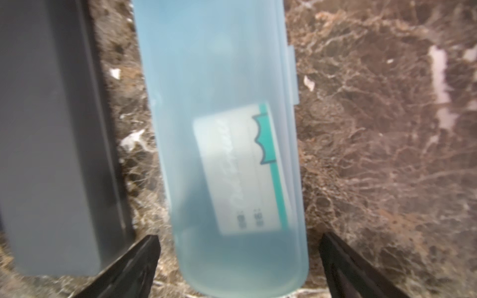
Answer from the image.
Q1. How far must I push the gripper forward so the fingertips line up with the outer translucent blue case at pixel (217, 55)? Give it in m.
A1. 0.048

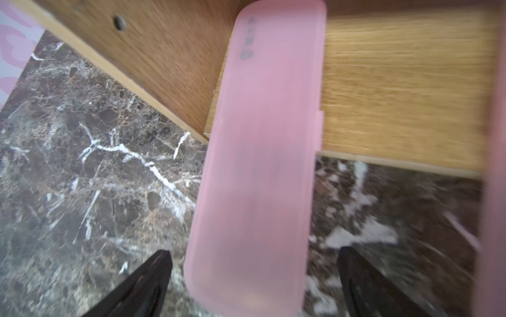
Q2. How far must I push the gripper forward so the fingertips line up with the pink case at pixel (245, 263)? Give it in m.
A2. 0.005

